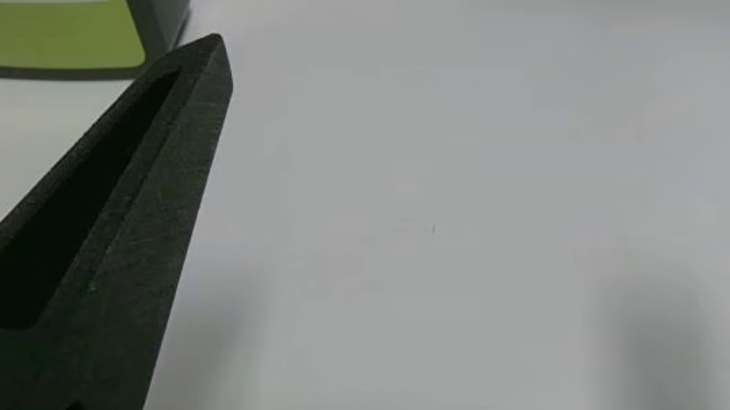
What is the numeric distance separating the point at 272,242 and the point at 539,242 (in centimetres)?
6.9

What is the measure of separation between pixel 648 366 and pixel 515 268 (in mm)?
41

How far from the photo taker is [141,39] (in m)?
0.267

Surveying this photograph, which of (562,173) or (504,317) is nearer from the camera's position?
(504,317)

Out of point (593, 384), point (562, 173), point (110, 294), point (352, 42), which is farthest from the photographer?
point (352, 42)

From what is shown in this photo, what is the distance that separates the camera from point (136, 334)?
0.101m

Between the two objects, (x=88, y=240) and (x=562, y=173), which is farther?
(x=562, y=173)

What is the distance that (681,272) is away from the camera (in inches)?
8.52

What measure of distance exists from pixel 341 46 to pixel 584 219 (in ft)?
0.340

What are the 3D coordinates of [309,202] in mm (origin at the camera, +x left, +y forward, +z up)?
(14, 244, 1)

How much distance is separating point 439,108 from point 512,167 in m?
0.033

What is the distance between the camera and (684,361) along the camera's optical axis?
0.654 ft

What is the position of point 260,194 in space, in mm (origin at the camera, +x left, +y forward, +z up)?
(27, 248, 4)

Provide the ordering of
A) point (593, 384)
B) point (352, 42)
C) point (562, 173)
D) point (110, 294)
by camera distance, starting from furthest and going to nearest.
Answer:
point (352, 42) > point (562, 173) > point (593, 384) > point (110, 294)

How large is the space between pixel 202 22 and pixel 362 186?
0.095m

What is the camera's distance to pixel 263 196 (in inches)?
9.72

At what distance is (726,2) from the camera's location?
289 mm

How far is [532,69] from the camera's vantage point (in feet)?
0.897

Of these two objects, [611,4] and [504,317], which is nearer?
[504,317]

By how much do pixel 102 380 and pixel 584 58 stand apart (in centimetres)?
21.6

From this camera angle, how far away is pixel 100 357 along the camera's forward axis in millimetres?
92

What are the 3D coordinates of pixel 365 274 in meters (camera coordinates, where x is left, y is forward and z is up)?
(-0.001, 0.225, -0.017)

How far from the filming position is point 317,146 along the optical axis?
25.8 centimetres
